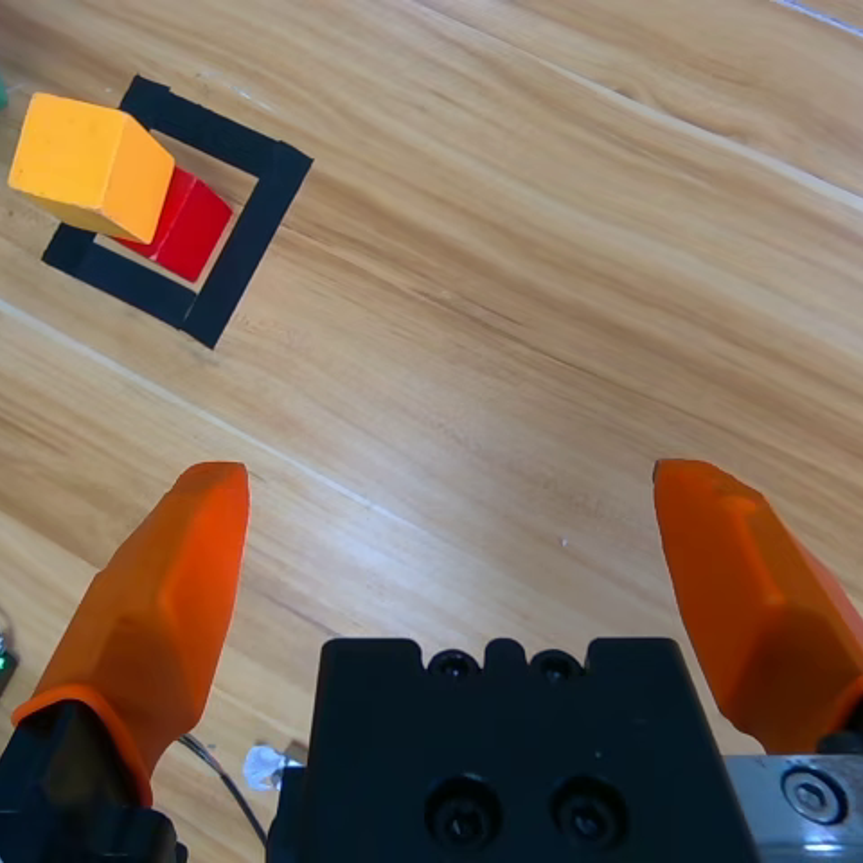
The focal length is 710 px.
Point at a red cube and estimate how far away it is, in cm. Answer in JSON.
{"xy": [195, 216], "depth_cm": 31.0}
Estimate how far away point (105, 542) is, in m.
0.34
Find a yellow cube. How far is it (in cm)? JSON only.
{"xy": [87, 160], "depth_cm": 26.0}
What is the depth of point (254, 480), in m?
0.33
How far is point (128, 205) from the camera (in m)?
0.28
